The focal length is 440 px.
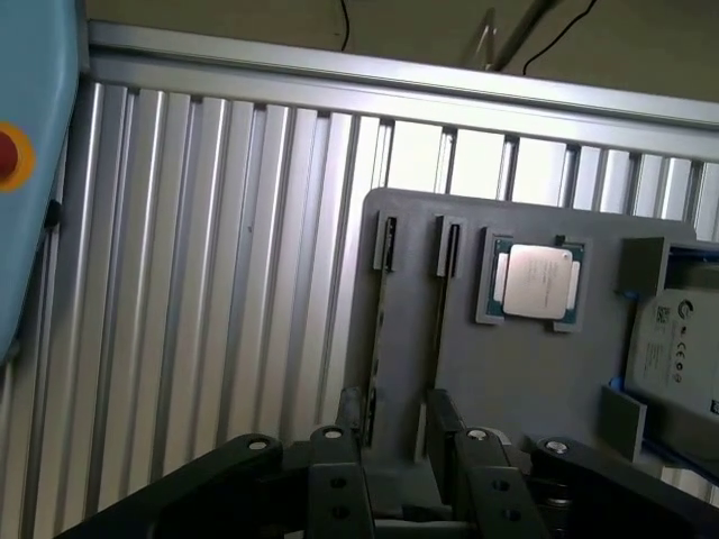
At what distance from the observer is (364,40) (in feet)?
3.593

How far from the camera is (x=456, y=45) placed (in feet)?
3.596

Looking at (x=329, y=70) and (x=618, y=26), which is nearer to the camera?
(x=329, y=70)

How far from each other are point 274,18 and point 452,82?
1.014 meters

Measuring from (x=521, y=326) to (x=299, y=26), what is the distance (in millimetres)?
1083

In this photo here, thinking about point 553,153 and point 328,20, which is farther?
point 328,20

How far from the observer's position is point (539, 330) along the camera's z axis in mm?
274

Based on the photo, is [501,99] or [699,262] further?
[501,99]

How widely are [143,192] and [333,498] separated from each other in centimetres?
25.7

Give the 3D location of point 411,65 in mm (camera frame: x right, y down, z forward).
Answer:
(33, -131, 275)

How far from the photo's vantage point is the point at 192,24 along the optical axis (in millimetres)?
1104

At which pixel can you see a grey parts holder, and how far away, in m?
[506, 382], 0.275 m

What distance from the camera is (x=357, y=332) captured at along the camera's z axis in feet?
0.918

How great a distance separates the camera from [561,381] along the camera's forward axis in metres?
0.275

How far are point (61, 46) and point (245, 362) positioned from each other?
0.203 m

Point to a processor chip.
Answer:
(538,281)

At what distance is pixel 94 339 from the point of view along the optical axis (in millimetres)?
282

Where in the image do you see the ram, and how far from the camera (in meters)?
(380,338), 0.275 meters

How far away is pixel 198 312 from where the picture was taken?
28.2 cm

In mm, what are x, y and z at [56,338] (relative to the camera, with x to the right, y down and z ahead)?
(-194, 41, 282)

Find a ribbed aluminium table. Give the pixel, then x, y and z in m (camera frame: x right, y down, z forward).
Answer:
(226, 281), at (-0.084, 0.004, 0.282)
